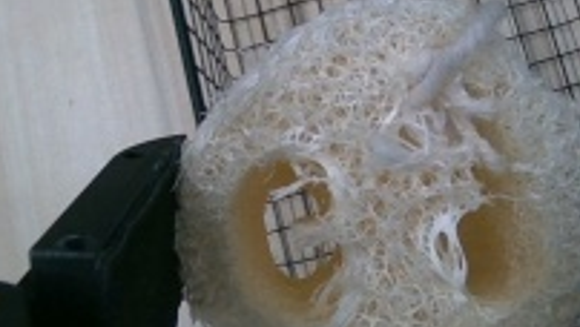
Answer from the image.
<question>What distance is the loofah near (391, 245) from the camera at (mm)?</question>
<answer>About 73 millimetres.</answer>
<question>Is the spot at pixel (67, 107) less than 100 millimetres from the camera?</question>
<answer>Nope.</answer>
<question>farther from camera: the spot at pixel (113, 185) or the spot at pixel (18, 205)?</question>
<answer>The spot at pixel (18, 205).</answer>
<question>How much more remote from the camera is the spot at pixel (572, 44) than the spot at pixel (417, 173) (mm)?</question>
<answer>About 179 millimetres.</answer>
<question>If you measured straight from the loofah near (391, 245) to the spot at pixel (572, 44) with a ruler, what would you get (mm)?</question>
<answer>About 215 millimetres.</answer>
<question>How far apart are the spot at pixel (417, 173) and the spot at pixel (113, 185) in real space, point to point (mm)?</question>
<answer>About 38 millimetres.</answer>
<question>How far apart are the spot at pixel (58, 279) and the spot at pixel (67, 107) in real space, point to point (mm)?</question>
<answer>About 221 millimetres.</answer>
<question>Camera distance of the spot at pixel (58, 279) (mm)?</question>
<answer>About 66 millimetres.</answer>
